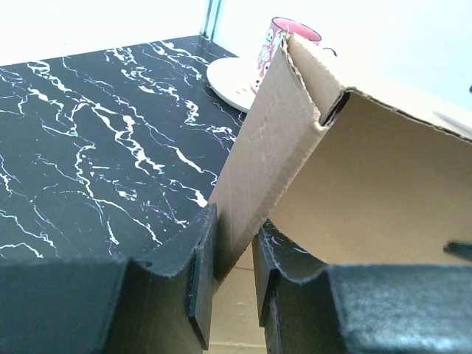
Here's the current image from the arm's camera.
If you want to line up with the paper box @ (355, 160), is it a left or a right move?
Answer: right
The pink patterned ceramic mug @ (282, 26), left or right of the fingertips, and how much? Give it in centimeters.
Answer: right: 7.1 cm
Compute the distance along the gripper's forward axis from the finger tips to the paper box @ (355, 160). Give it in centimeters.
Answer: 3.6 cm
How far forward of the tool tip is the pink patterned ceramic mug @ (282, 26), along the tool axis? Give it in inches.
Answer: 15.3 in
